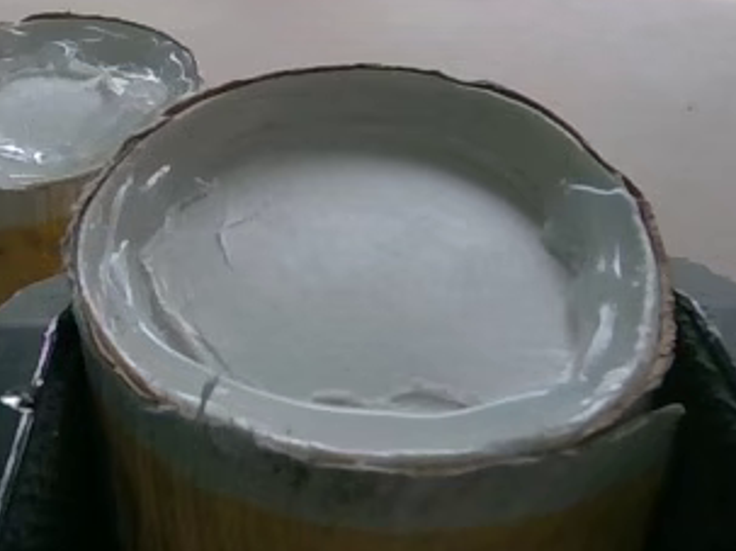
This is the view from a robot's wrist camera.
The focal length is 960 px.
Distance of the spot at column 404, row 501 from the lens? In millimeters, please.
66 mm.
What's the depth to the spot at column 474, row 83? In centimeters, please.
9.6 cm.
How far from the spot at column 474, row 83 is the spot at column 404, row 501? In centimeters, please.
4.5 cm.
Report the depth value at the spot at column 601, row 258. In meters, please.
0.084 m.
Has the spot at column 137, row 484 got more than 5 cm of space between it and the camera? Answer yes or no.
Yes.
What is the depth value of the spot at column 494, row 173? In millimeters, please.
94 mm.
